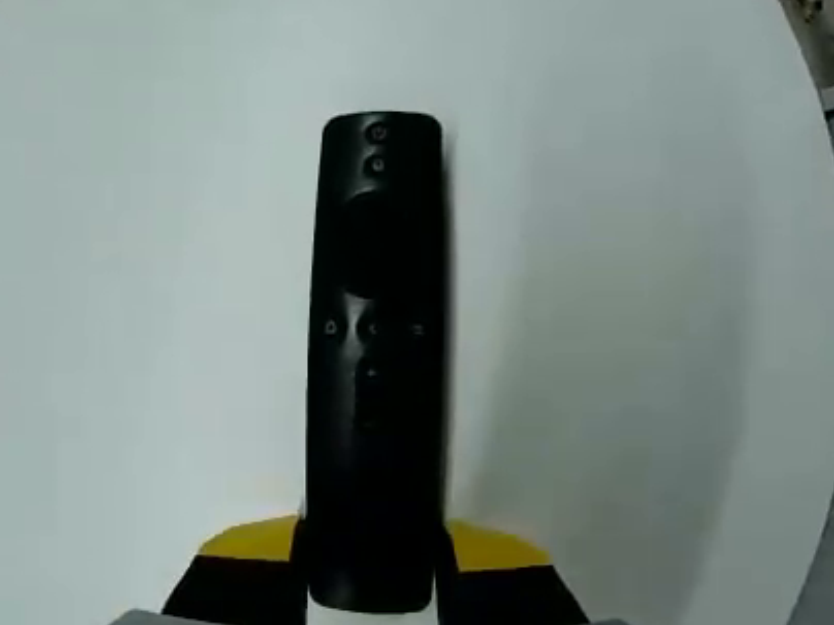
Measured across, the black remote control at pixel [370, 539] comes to 3 cm.
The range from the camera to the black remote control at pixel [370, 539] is 10 cm.
